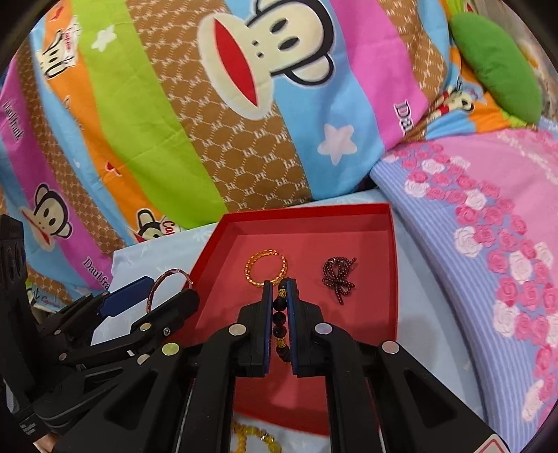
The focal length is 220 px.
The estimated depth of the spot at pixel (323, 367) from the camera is six centimetres.
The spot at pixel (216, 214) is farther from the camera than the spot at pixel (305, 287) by twelve centimetres.
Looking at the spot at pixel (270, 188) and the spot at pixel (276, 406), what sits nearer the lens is the spot at pixel (276, 406).
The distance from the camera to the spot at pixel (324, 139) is twenty-eight centimetres.
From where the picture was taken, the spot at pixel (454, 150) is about twenty-six centimetres away.
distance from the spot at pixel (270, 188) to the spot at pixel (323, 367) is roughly twenty-nine centimetres
